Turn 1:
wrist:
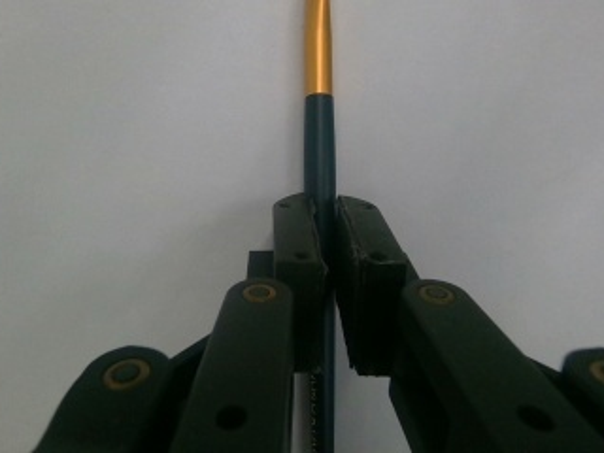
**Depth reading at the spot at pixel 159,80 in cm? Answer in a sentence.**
The spot at pixel 159,80 appears at a camera distance of 10.8 centimetres.

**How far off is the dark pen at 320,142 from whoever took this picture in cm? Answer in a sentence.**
In camera coordinates, the dark pen at 320,142 has a depth of 10.0 centimetres.

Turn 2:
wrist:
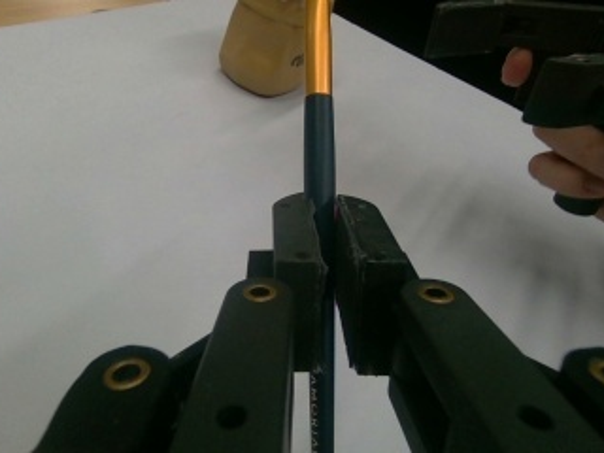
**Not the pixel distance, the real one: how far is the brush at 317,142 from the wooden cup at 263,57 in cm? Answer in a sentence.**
Taking depth into account, the brush at 317,142 and the wooden cup at 263,57 are 24.2 centimetres apart.

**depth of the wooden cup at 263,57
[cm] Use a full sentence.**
The camera's distance to the wooden cup at 263,57 comes out to 31.0 centimetres.

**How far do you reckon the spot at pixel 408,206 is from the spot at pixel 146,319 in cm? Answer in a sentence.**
The spot at pixel 408,206 and the spot at pixel 146,319 sit about 19.2 centimetres from each other.

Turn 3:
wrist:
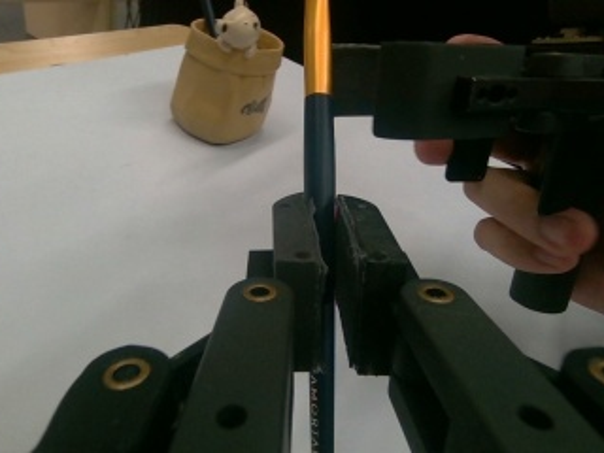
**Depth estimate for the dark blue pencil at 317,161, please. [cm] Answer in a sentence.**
As far as I can tell, the dark blue pencil at 317,161 is 9.6 centimetres from the camera.

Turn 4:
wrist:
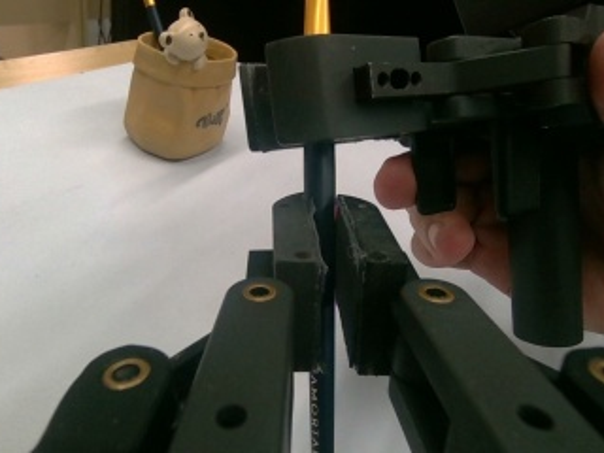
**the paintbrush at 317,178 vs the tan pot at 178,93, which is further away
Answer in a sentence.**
Of the paintbrush at 317,178 and the tan pot at 178,93, the more distant from the viewpoint is the tan pot.

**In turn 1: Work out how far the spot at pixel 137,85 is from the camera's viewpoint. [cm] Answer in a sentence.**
The scene depth at the spot at pixel 137,85 is 10.7 centimetres.

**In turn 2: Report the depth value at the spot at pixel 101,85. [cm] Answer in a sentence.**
The photo places the spot at pixel 101,85 at a depth of 28.0 centimetres.

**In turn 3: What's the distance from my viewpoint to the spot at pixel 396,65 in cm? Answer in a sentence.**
The range from the camera to the spot at pixel 396,65 is 12.0 centimetres.

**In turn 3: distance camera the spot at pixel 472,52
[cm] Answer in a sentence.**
The estimated depth of the spot at pixel 472,52 from the camera is 11.8 centimetres.

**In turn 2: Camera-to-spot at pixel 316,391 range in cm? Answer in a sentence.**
Relative to the camera, the spot at pixel 316,391 sits at a depth of 9.7 centimetres.

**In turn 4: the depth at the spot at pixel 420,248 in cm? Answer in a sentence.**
Looking through the camera, the spot at pixel 420,248 is about 17.2 centimetres away.

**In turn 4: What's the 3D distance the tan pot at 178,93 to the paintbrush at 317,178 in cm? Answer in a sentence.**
A straight line from the tan pot at 178,93 to the paintbrush at 317,178 would be 22.7 centimetres long.

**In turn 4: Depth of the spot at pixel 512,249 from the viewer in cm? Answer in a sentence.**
From the lens, the spot at pixel 512,249 is about 16.1 centimetres away.

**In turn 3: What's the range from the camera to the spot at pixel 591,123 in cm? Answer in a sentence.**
The camera sees the spot at pixel 591,123 at a depth of 13.3 centimetres.

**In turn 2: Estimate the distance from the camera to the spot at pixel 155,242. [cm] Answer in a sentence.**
The camera is separated from the spot at pixel 155,242 by 20.6 centimetres.

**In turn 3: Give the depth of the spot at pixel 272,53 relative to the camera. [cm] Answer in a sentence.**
The range from the camera to the spot at pixel 272,53 is 31.1 centimetres.

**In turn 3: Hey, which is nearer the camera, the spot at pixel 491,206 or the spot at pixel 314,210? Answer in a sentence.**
Of the spot at pixel 314,210 and the spot at pixel 491,206, the one nearer the lens is the spot at pixel 314,210.

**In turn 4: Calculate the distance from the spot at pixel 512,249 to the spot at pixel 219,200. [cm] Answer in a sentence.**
distance from the spot at pixel 512,249 to the spot at pixel 219,200 is roughly 19.3 centimetres

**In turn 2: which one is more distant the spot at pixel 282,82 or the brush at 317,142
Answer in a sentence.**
For the spot at pixel 282,82 versus the brush at 317,142, the deeper object is the spot at pixel 282,82.

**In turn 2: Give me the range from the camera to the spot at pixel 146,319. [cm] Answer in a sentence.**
The camera sees the spot at pixel 146,319 at a depth of 17.7 centimetres.

